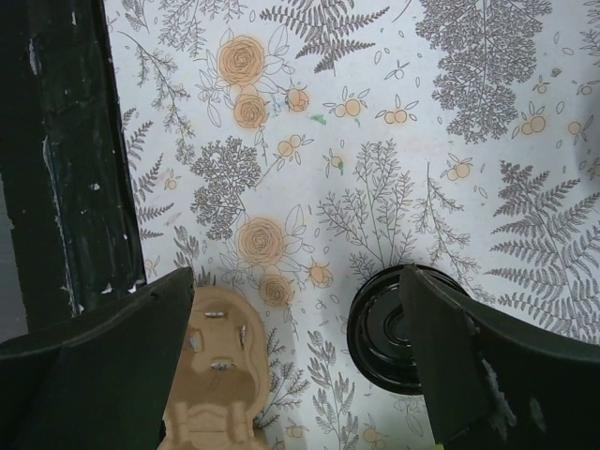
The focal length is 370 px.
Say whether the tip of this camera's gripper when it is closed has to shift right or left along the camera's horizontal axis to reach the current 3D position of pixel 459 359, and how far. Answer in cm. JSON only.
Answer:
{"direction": "right", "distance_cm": 4.2}

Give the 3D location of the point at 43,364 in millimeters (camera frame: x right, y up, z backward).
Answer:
(-44, -23, -63)

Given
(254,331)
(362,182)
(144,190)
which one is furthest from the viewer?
(144,190)

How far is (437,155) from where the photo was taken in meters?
0.27

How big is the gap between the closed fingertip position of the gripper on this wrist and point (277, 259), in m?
0.15

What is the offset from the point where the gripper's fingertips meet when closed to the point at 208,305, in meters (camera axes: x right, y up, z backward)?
(-0.067, -0.037, -0.123)

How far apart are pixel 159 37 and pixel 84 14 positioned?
0.08 meters

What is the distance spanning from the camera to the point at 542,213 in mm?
264

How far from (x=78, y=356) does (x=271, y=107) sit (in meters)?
0.25

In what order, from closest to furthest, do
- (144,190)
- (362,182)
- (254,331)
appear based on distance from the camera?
(254,331)
(362,182)
(144,190)

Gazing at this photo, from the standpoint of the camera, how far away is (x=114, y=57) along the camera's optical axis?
314mm

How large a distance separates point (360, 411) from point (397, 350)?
6.8 centimetres

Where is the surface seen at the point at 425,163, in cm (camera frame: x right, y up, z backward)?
(9.4, 4.9, -27.6)

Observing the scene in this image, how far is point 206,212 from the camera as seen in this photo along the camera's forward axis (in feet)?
1.01

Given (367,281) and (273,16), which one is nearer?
(367,281)

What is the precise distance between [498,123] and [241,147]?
0.20 m

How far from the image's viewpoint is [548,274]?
0.27m

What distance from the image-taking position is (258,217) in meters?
0.30

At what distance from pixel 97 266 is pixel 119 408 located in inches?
11.05

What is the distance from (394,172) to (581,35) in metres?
0.16

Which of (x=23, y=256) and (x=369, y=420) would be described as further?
(x=23, y=256)

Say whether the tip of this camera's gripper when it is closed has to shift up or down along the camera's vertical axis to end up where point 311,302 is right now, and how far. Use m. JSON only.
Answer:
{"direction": "down", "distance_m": 0.040}

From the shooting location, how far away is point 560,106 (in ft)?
0.85

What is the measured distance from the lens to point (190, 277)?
146mm

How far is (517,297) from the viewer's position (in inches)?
10.63

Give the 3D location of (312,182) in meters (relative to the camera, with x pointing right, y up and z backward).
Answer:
(0.010, 0.037, -0.292)

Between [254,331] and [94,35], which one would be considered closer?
[254,331]
